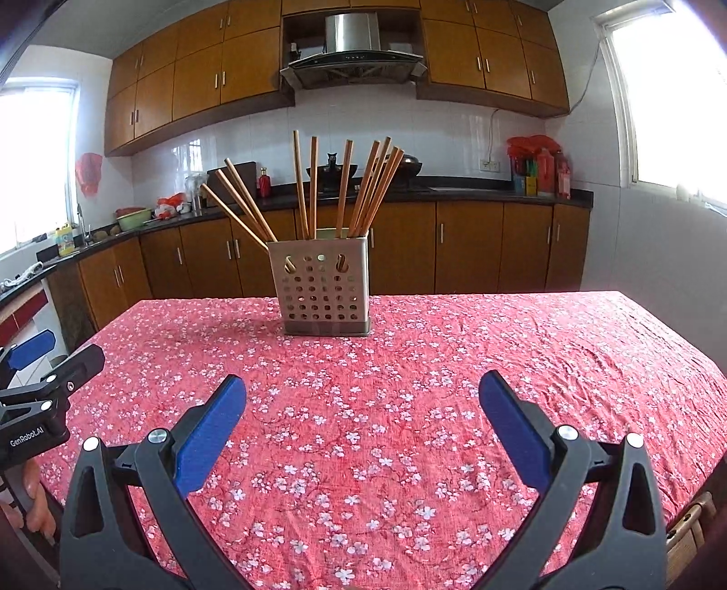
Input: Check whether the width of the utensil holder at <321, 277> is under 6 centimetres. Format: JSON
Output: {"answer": false}
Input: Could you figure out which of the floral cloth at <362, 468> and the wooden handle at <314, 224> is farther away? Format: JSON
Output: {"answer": "wooden handle"}
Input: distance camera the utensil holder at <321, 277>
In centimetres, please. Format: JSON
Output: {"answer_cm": 36.6}
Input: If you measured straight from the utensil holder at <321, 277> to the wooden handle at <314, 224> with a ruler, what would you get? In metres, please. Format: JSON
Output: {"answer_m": 0.073}
